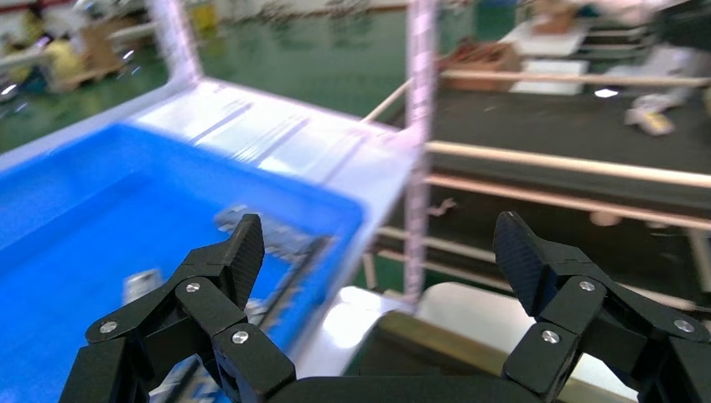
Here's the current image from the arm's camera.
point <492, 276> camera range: 47 inches
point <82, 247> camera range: 16 inches
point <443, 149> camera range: 40 inches
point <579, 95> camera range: 51 inches
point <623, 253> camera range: 44 inches
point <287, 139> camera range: 24 inches
